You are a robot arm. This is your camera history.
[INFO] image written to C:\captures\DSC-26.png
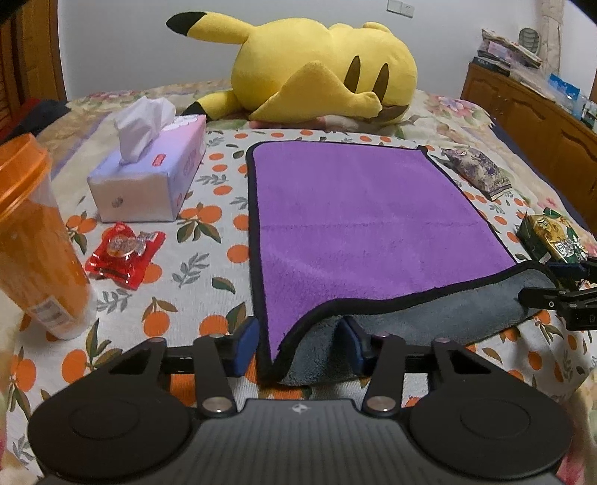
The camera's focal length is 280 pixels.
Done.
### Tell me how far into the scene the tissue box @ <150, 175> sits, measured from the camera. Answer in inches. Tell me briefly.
Somewhere near 8.2in.

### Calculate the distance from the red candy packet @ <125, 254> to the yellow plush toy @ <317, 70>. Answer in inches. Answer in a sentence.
It comes to 14.5in.

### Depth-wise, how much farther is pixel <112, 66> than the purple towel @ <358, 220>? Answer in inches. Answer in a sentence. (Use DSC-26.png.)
It's 28.9in farther away.

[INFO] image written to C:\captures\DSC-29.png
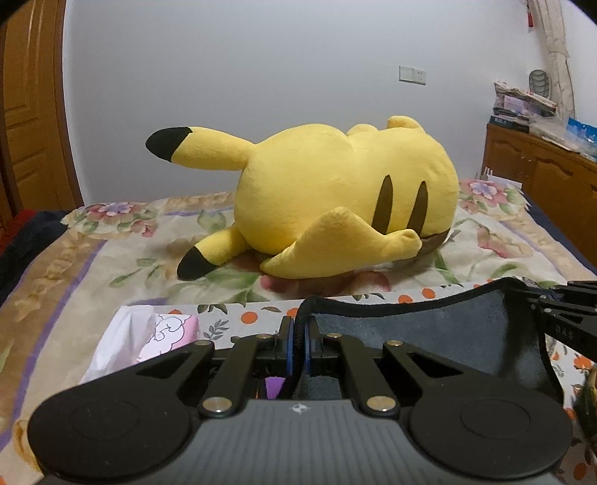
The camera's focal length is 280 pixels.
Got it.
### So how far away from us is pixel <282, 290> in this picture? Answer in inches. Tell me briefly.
Somewhere near 15.9in.

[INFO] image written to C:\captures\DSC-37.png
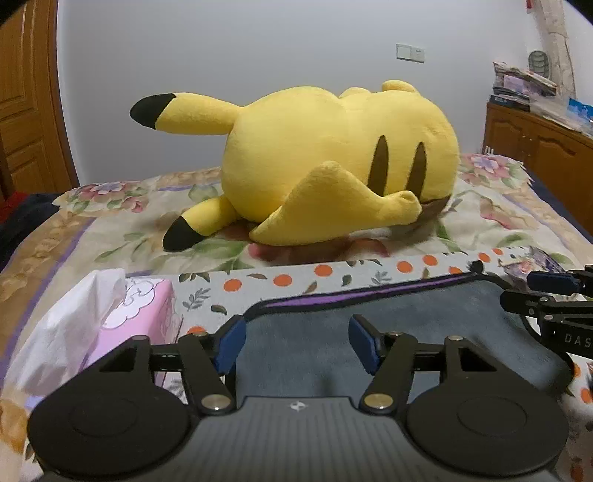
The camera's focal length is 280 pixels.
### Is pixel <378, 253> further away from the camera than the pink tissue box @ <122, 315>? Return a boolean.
True

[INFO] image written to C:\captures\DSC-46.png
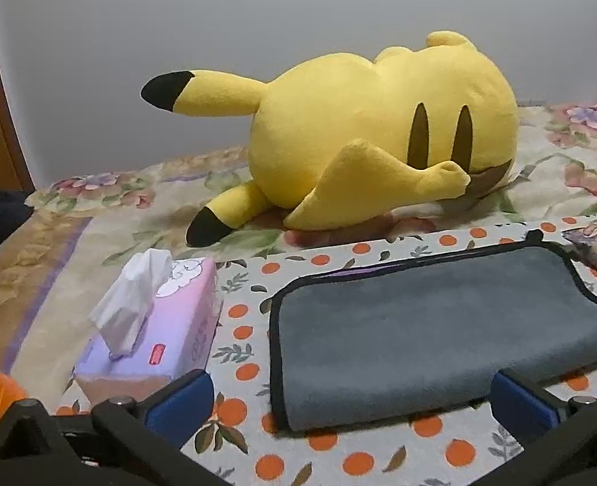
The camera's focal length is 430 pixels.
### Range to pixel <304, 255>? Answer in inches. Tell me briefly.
19.7in, roughly.

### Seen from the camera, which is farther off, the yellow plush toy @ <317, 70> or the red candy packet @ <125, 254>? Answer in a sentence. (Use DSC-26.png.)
The farther one is the yellow plush toy.

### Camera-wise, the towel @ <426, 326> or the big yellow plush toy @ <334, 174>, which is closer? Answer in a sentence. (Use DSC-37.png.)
The towel is closest.

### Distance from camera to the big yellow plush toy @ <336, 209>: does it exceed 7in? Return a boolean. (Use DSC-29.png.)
True

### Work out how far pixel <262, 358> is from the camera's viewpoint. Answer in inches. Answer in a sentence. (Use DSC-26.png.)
The depth is 6.4in.

